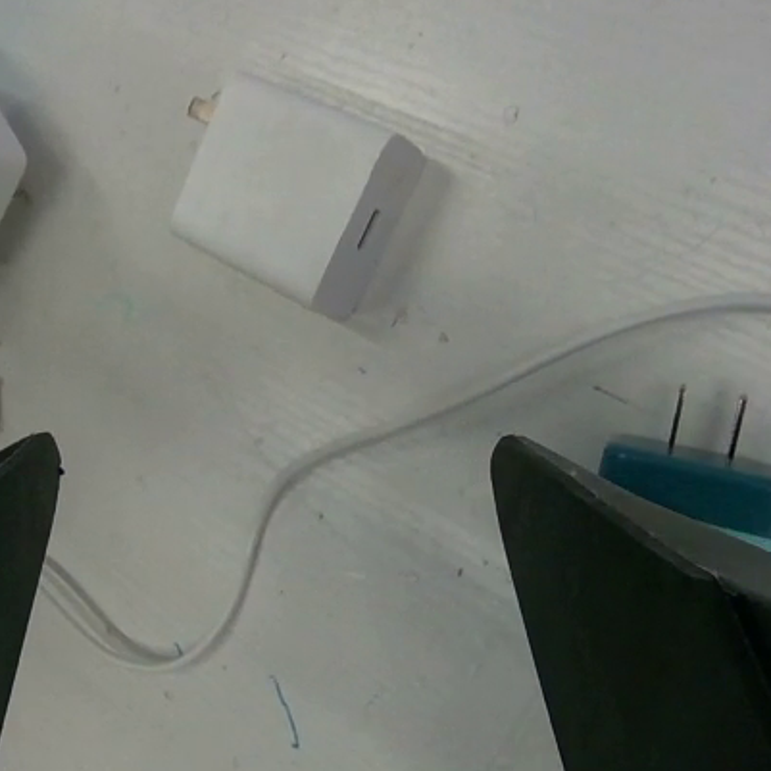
From the viewpoint of someone looking out from the camera, is the plug @ [746, 497] on their right or left?
right
To find the plug @ [746, 497] in a copy of this photo flipped top-to-bottom, should you look on the right or left?
right
Measuring distance in pixels from the image's bottom edge, which of the plug @ [746, 497] or the white adapter @ [297, 189] is closer?
the plug
